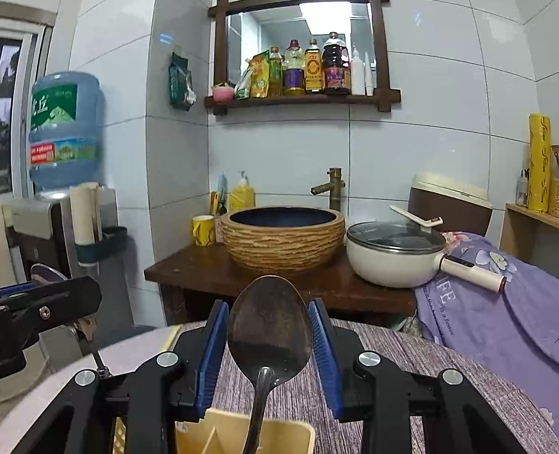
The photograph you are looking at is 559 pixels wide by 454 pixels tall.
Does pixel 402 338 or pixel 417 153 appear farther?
pixel 417 153

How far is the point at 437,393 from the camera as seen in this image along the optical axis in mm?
63

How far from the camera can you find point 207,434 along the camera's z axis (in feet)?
0.545

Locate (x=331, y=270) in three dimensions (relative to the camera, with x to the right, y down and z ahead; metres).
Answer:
(0.151, 0.125, 0.811)

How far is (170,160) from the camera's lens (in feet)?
3.005

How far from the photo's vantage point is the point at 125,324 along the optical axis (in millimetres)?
923

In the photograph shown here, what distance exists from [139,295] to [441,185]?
108.9 cm

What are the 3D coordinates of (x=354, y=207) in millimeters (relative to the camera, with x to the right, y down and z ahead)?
(289, -74, 1067)

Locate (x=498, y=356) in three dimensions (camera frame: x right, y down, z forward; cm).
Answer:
(49.0, 28.1, 43.7)

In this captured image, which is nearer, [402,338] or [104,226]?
[402,338]

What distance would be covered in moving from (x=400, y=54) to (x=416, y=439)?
1166 millimetres

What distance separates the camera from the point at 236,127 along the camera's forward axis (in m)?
1.113

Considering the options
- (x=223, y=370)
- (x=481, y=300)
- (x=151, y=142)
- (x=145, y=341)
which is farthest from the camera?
(x=151, y=142)

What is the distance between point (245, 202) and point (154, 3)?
0.849m

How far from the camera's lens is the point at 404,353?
0.423 meters

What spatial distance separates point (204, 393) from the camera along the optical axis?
68 millimetres

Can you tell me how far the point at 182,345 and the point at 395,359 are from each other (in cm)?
43.5

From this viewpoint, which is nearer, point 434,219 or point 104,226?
point 434,219

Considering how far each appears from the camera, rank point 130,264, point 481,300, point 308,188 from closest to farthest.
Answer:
1. point 481,300
2. point 130,264
3. point 308,188

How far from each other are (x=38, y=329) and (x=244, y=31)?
4.276 ft

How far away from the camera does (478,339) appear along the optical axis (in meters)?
0.498

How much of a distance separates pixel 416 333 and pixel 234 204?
79.5 cm

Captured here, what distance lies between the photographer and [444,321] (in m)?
0.571
